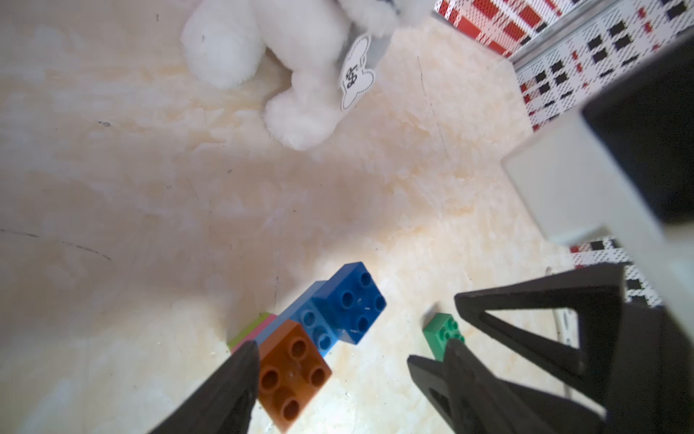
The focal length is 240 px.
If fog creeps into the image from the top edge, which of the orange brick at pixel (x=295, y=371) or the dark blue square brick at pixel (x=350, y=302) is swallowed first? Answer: The dark blue square brick.
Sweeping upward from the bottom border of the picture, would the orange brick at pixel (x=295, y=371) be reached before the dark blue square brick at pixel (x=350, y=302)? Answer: Yes.
